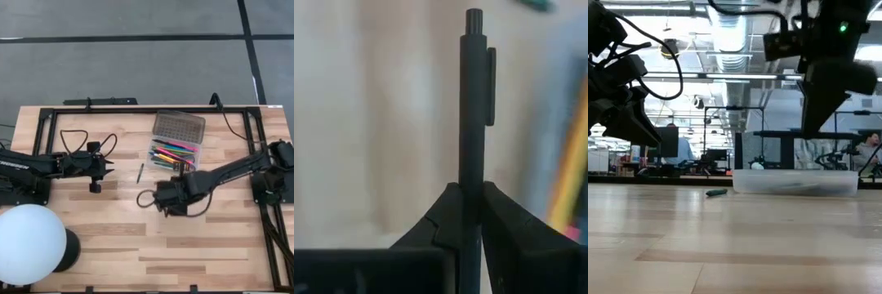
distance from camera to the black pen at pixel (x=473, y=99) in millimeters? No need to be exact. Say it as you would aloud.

Ninety millimetres.

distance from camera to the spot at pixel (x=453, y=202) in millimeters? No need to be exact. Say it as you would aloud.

Eighty-five millimetres.

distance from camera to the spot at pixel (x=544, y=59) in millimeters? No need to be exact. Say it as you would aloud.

Two hundred eighteen millimetres.

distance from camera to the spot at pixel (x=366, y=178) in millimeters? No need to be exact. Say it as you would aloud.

One hundred seventy-three millimetres.

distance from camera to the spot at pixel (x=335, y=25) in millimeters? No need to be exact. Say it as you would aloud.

One hundred fifty-seven millimetres.

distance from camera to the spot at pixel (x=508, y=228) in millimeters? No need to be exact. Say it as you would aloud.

Sixty-eight millimetres.

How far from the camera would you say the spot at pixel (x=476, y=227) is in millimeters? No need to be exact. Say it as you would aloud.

Ninety-six millimetres.

